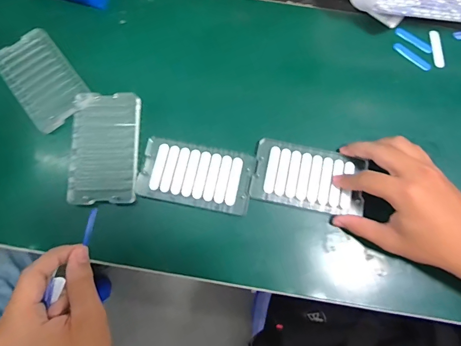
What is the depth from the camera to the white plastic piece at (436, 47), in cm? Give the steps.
Edges: (433, 30), (440, 68)
Physical size across the line of sight ~ 4.9 cm
Apparent size = sqrt((440 - 433)**2 + (68 - 30)**2) = 39 px
Focal length ~ 350 px
Distance = focal length * physical size / apparent size = 350 * 4.9 / 39 = 44.0 cm
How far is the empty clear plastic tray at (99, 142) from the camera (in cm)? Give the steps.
Edges: (107, 95), (100, 203)
Physical size across the line of sight ~ 11.9 cm
Apparent size = sqrt((107 - 100)**2 + (203 - 95)**2) = 108 px
Distance = focal length * physical size / apparent size = 350 * 11.9 / 108 = 38.6 cm
